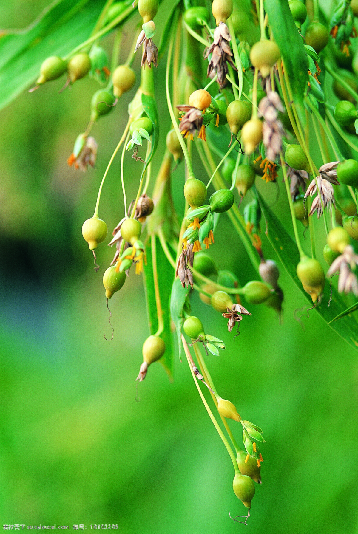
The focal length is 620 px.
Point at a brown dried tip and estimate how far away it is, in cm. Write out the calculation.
Pixel: (220, 54)
Endpoints: (220, 87), (221, 22)
Size in the image = √((221 − 220)² + (87 − 22)²) = 65 px
Actual size ≈ 1.5 cm
Distance from the camera = focal length × actual size / size in the image = 620 × 1.5 / 65 = 14.3 cm
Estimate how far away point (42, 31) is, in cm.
22.6
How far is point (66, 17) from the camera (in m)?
0.227
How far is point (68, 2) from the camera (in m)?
0.224
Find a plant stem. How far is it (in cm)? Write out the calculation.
Pixel: (209, 411)
Endpoints: (181, 334), (238, 473)
Size in the image = √((238 − 181)² + (473 − 334)²) = 150 px
Actual size ≈ 3.8 cm
Distance from the camera = focal length × actual size / size in the image = 620 × 3.8 / 150 = 15.7 cm
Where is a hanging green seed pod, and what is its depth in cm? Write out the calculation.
Pixel: (311, 276)
Endpoints: (304, 255), (316, 299)
Size in the image = √((316 − 304)² + (299 − 255)²) = 46 px
Actual size ≈ 1.0 cm
Distance from the camera = focal length × actual size / size in the image = 620 × 1.0 / 46 = 13.5 cm
